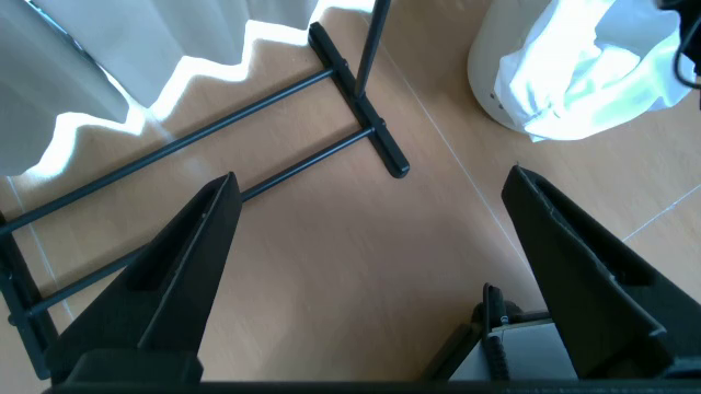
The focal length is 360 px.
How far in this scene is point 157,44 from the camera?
66.0cm

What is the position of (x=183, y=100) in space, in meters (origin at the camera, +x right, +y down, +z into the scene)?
(-0.357, -0.212, 0.779)

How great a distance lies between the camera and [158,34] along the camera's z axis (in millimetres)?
647

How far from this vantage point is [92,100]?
64.3cm

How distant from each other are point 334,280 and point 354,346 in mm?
133

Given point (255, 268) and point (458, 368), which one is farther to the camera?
point (255, 268)

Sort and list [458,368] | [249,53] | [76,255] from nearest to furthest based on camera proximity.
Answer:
[458,368] < [76,255] < [249,53]

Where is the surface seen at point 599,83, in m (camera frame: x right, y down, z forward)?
(0.372, -0.167, 0.524)

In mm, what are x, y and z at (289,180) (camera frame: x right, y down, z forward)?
(-123, -37, 767)

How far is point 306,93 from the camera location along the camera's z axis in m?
0.812

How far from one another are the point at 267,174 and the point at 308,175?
0.281 feet

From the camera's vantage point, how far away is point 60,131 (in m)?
0.724

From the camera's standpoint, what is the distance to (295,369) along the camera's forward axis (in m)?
0.687

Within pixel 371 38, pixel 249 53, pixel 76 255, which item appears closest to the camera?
pixel 371 38

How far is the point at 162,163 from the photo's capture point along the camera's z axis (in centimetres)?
74.4

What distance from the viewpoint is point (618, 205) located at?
834mm

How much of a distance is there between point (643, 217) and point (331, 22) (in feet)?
2.856

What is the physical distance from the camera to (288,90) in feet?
2.561

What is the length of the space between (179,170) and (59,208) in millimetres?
227

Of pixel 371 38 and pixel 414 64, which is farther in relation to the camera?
pixel 414 64

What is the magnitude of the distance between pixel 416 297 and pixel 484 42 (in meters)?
0.551

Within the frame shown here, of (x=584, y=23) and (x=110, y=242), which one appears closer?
(x=584, y=23)

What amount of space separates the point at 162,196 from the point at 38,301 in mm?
283
